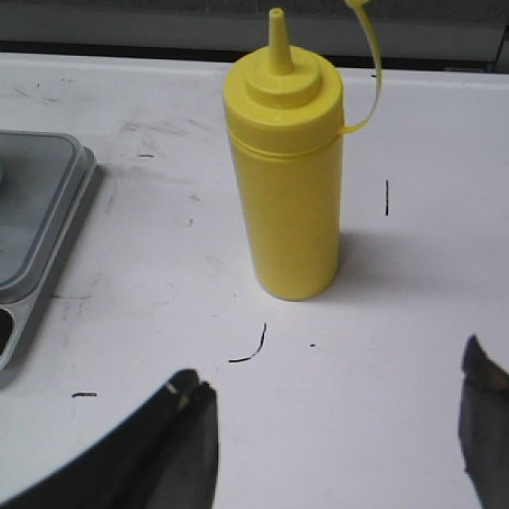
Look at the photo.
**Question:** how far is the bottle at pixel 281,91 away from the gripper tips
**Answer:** 18.0 cm

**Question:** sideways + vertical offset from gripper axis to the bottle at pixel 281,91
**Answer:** 2.4 cm to the left / 5.2 cm up

